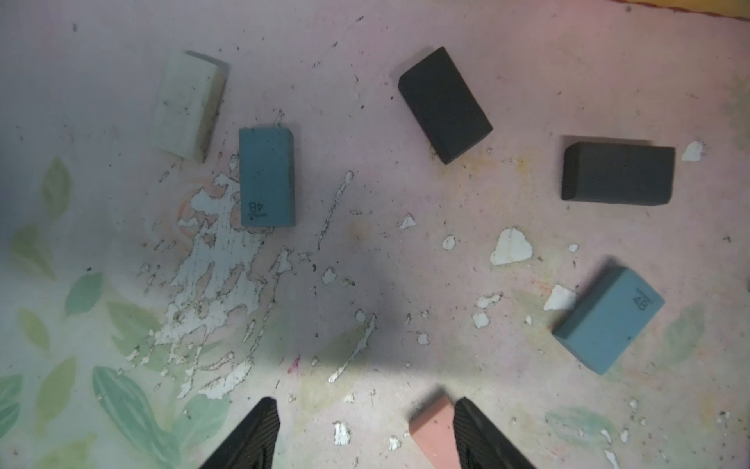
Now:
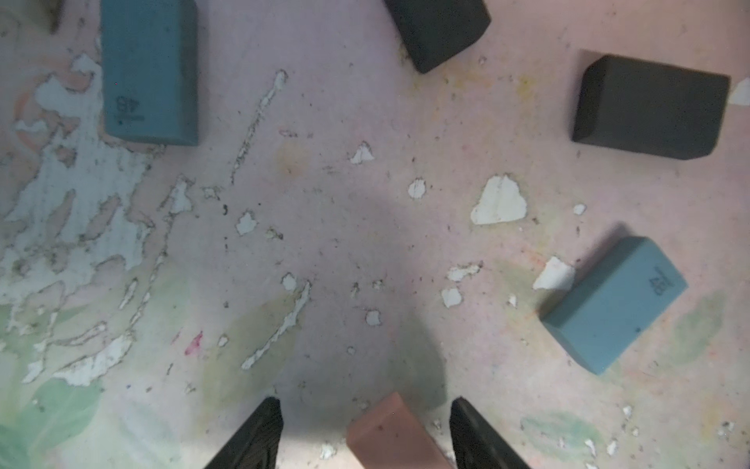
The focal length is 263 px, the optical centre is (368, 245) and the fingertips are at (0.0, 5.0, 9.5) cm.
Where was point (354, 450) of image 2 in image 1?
[416, 441]
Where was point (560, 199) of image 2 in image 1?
[558, 242]
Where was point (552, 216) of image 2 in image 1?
[553, 255]
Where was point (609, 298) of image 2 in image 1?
[602, 314]
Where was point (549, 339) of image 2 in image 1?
[561, 348]
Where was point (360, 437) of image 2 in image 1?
[420, 430]
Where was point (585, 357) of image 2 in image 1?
[590, 362]
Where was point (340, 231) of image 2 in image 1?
[395, 277]
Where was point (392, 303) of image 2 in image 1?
[436, 327]
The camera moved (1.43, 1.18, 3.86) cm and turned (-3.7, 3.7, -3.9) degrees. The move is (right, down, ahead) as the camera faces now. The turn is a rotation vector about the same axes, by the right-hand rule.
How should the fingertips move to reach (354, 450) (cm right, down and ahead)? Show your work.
Match in image 1: (416, 441)
Lens distortion: small, but non-square pixels can throw off triangulation
Depth by eye: about 9.5 cm
Right of the camera: about -0.5 cm
Down from the camera: about 6.9 cm
Offset = (right, down, depth) - fingertips = (-0.5, 6.9, 9.5) - (0.0, 5.0, 9.5) = (-0.5, 1.9, 0.0) cm
Between the fingers? maybe
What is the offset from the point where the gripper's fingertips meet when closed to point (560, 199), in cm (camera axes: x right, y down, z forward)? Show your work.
Match in image 1: (558, 242)
Lens distortion: small
With the camera's turn undone = (558, 242) rotated by (3.7, -3.7, 3.9) degrees = (534, 237)
Parallax in y = 237 - 199 = 38 px
Pixels from centre = 237 - 245 = -8 px
Depth = (focal length * move down - pixels from centre * move ahead) / parallax = (263 * 1.18 - (-8) * 3.86) / 38 = (310.34 - (-30.88)) / 38 = 341.22 / 38 = 9.0 cm
Right of the camera = (x - centre x) * depth / focal length = (560 - 368) * 9.0 / 263 = 6.6 cm
Down from the camera = (y - centre y) * depth / focal length = (199 - 245) * 9.0 / 263 = -1.6 cm
Offset = (right, down, depth) - fingertips = (6.6, -1.6, 9.0) - (0.0, 5.0, 9.5) = (6.6, -6.6, -0.5) cm
Between the fingers? no
